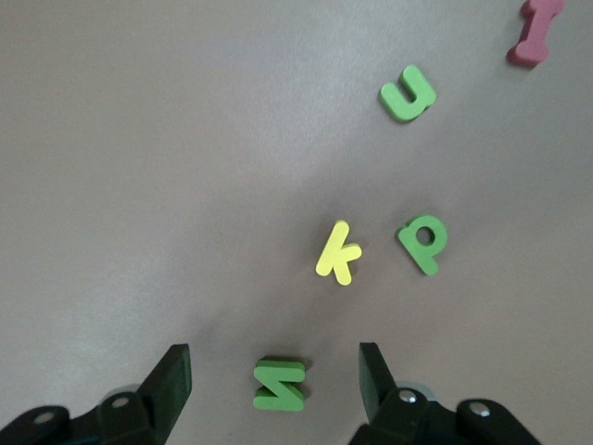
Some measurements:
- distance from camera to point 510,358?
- 21.9 centimetres.
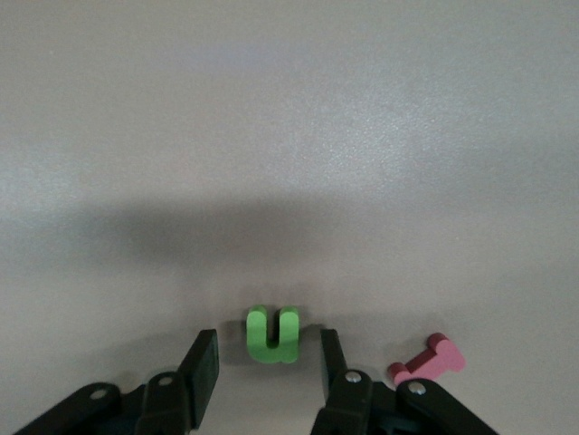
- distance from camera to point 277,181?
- 15.6 centimetres.
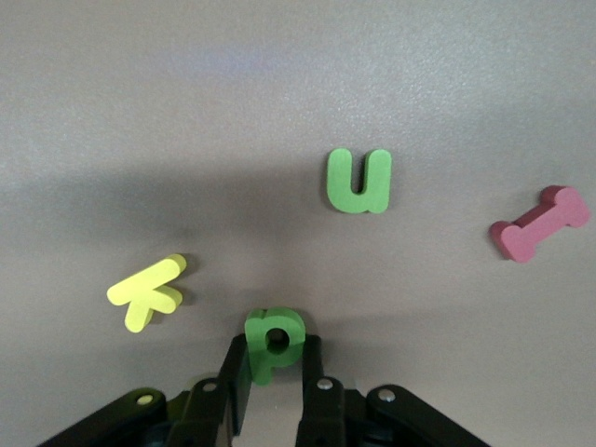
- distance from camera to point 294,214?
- 14.5 centimetres.
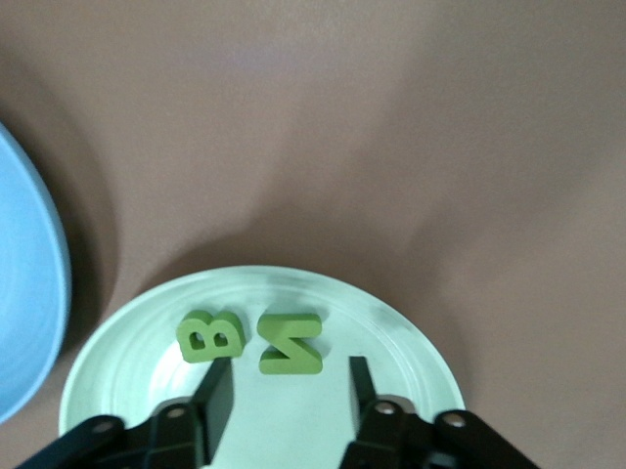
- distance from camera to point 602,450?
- 21.3 centimetres.
